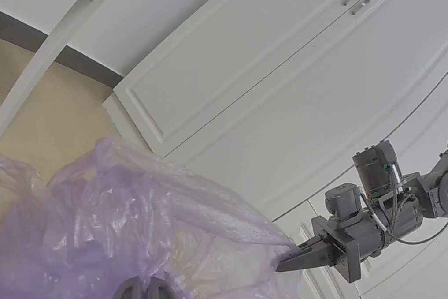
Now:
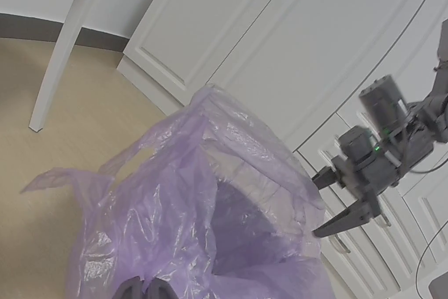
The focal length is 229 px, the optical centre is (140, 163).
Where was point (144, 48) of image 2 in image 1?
[134, 91]
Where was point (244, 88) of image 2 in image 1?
[220, 155]
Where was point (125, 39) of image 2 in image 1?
[119, 77]
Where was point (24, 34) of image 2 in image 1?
[22, 42]
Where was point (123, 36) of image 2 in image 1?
[118, 74]
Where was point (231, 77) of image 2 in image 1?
[211, 141]
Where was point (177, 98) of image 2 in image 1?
[151, 148]
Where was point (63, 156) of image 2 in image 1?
[8, 177]
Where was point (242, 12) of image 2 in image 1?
[237, 80]
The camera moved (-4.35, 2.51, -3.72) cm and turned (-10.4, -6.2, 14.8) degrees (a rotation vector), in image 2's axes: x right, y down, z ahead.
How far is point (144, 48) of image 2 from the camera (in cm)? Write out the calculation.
Same point in image 1: (134, 91)
Lens distortion: too large to triangulate
Depth by eye: about 90.5 cm
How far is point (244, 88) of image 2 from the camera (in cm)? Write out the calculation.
Same point in image 1: (220, 155)
Lens distortion: too large to triangulate
Depth by eye: about 73.9 cm
